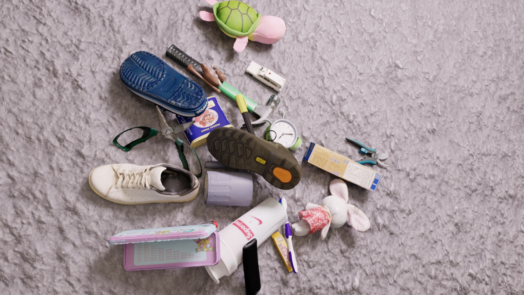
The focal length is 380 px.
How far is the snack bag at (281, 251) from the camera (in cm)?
91.6
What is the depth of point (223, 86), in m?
0.974
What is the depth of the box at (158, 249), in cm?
76.3
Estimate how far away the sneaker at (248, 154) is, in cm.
90.3
